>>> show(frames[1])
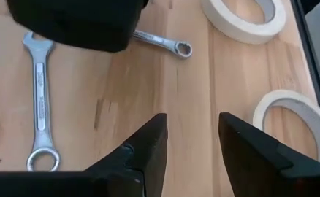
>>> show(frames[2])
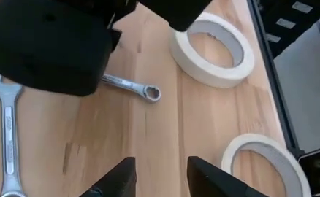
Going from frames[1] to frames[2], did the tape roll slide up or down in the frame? down
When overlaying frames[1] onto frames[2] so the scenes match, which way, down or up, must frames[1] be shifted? down
